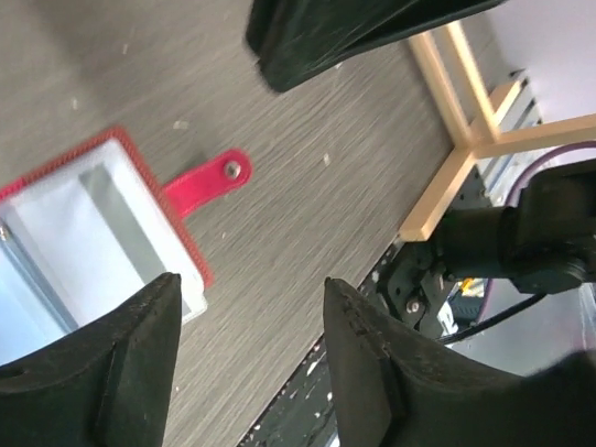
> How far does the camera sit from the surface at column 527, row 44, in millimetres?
About 612 mm.
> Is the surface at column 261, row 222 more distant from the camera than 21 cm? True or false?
true
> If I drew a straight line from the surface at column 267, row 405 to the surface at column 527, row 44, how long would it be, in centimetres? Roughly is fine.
About 55 cm.
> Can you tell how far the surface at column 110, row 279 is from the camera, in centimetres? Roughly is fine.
The camera is 22 cm from the surface at column 110, row 279.
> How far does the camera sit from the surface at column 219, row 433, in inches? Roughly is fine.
11 in.
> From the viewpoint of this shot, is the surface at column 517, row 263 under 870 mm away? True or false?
true
